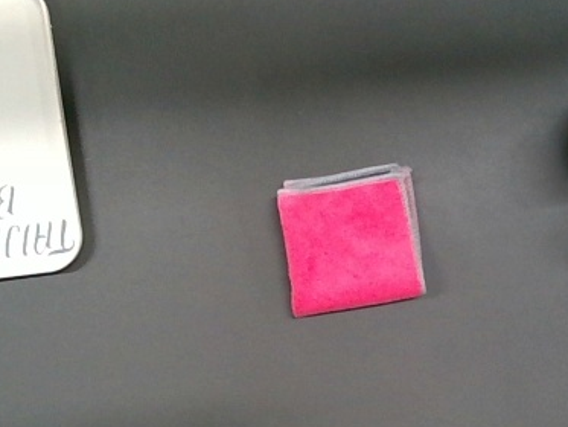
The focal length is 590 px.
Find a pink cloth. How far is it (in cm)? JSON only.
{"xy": [347, 223], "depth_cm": 52.5}
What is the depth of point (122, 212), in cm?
54.9
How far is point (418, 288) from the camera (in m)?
0.528
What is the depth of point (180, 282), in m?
0.551
